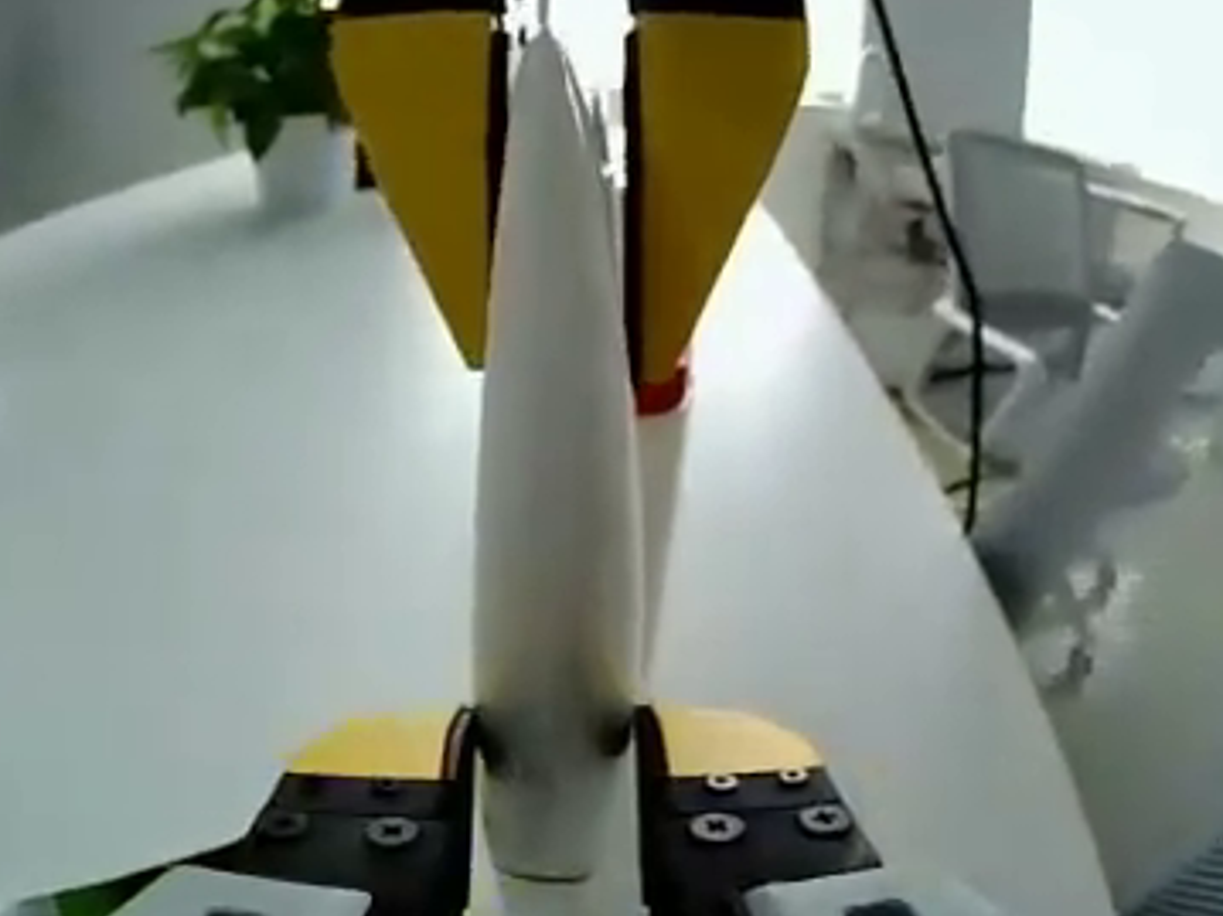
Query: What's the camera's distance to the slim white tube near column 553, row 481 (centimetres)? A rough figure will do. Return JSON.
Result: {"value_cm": 8}
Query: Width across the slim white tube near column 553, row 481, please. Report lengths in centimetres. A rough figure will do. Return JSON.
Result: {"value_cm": 2}
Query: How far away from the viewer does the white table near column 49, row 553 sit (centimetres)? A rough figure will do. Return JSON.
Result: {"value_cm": 26}
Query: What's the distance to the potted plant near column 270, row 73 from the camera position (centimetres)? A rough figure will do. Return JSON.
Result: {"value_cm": 78}
